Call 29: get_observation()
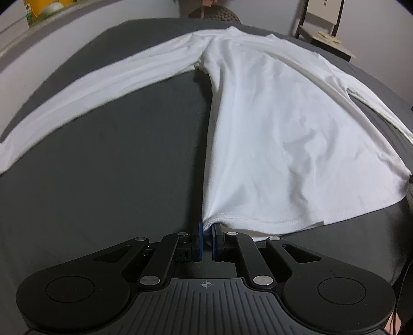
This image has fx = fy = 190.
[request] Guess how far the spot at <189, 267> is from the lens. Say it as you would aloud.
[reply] One hundred fifty-two millimetres.
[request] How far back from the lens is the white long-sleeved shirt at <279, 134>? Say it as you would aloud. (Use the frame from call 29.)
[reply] Two hundred forty-two millimetres.
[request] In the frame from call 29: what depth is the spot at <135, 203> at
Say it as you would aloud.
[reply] One hundred seventy-nine millimetres.
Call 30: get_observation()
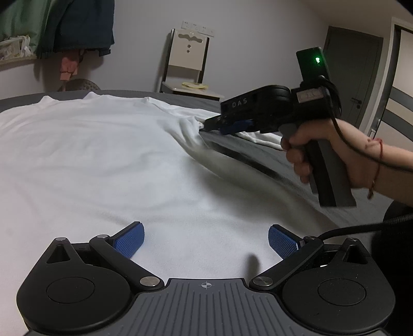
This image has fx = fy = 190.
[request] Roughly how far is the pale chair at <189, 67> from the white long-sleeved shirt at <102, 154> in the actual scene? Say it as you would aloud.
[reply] One thousand five hundred fifty-six millimetres.
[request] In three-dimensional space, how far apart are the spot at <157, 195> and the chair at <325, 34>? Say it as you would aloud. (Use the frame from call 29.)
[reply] One thousand eight hundred twenty-two millimetres.
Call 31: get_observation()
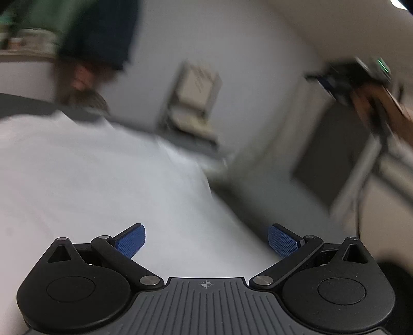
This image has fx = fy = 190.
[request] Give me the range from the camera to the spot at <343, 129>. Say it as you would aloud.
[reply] Two thousand six millimetres.
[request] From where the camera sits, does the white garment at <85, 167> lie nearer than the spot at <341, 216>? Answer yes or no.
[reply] Yes.
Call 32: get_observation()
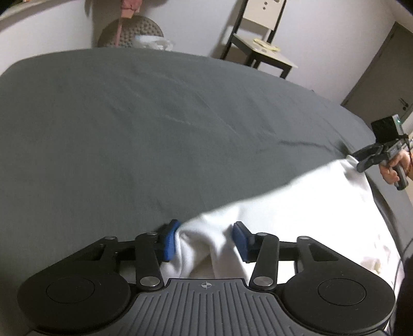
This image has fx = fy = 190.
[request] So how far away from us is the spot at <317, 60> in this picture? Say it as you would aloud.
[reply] One thousand four hundred eighty-nine millimetres.
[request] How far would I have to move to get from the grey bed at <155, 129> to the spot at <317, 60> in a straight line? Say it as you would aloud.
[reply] Two thousand one hundred thirty-five millimetres.
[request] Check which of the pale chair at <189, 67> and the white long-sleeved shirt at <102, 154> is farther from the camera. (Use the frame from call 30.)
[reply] The pale chair.
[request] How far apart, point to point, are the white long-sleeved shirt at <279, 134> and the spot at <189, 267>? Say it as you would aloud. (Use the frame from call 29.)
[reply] One hundred ninety-eight millimetres.
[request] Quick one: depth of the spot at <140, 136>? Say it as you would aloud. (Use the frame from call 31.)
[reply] Four hundred eighty-one millimetres.
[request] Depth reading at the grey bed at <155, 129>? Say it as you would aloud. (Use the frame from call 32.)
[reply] Two hundred three millimetres.
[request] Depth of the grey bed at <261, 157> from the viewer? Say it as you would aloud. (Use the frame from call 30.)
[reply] Three hundred twenty-two millimetres.
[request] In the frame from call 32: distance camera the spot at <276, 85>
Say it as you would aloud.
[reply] Four hundred thirty-five millimetres.
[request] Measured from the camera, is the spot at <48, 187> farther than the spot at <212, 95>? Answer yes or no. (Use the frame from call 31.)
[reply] No.
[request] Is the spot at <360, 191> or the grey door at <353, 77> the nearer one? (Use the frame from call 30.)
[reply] The spot at <360, 191>.
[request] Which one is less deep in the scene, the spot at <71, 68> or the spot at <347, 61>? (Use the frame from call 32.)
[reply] The spot at <71, 68>.
